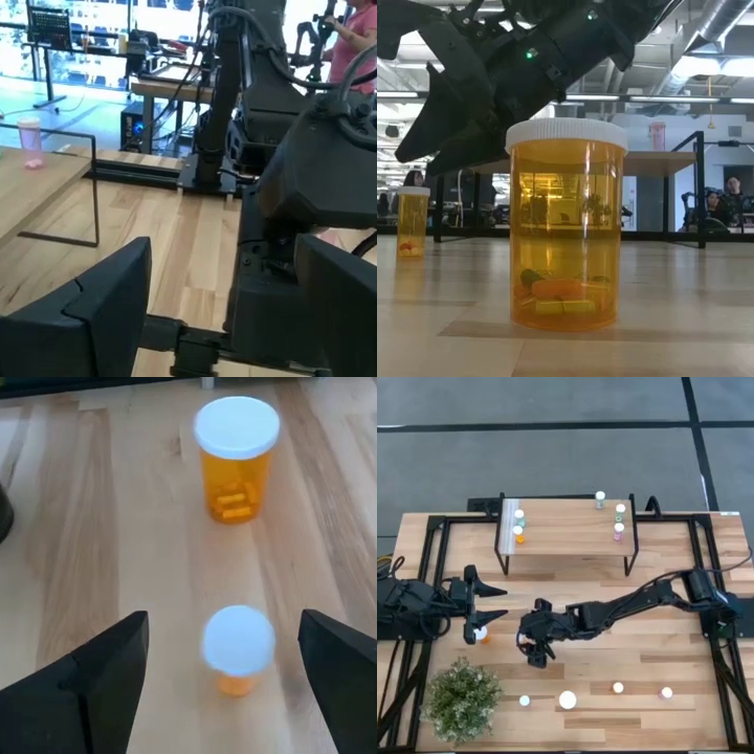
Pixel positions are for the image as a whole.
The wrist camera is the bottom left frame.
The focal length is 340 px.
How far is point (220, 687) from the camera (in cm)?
17.4
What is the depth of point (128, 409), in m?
0.30
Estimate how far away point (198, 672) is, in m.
0.18
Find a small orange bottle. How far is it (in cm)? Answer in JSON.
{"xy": [237, 650], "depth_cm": 12.5}
